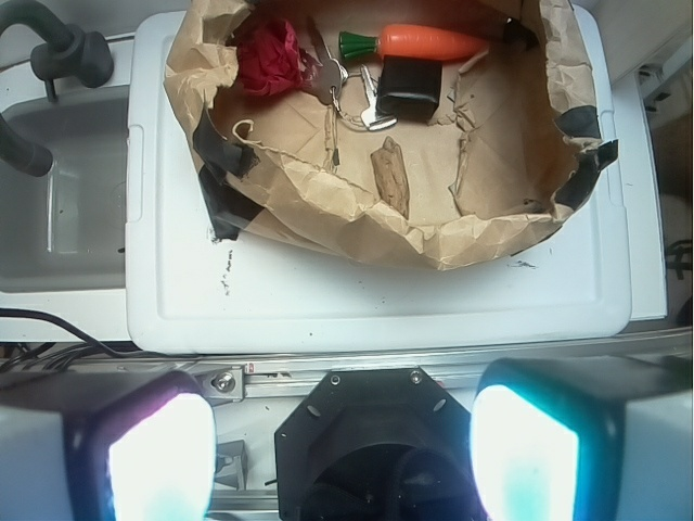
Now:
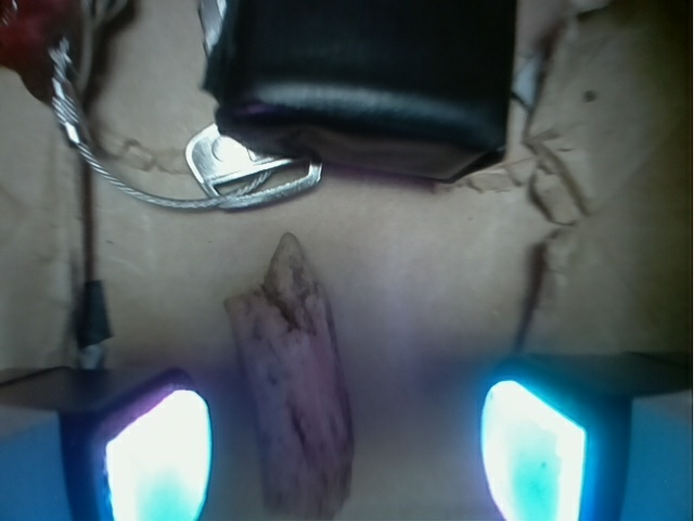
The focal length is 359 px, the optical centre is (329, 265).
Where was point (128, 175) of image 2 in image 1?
[345, 122]
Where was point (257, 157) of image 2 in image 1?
[379, 116]
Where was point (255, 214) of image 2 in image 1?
[378, 132]
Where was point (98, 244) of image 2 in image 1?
[336, 140]
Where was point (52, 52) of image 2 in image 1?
[330, 91]
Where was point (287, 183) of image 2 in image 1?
[387, 123]
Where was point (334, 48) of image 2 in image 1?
[401, 86]
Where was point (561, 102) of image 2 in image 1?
[463, 99]
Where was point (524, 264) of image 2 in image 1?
[457, 144]
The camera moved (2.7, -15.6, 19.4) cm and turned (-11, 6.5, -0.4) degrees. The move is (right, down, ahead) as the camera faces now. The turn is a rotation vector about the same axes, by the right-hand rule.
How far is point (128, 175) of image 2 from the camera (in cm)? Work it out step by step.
Match in image 1: (345, 122)
Lens distortion: small
Corrected for the turn = (345, 122) rotated by (11, -6.5, 0.4) degrees = (305, 34)
Parallax in x = 305 - 128 = 177 px
Pixels from centre = 305 - 329 = -24 px
Depth = (focal length * move right - pixels from centre * move ahead) / parallax = (359 * 2.7 - (-24) * 19.4) / 177 = (969.3 - (-465.6)) / 177 = 1434.9 / 177 = 8.1 cm
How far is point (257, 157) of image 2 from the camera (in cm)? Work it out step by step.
Match in image 1: (379, 116)
Lens distortion: small
Corrected for the turn = (379, 116) rotated by (11, -6.5, 0.4) degrees = (342, 29)
Parallax in y = 29 - 157 = -128 px
Pixels from centre = 29 - 265 = -236 px
Depth = (focal length * move down - pixels from centre * move ahead) / parallax = (359 * (-15.6) - (-236) * 19.4) / (-128) = (-5600.4 - (-4578.4)) / (-128) = -1022 / (-128) = 8.0 cm
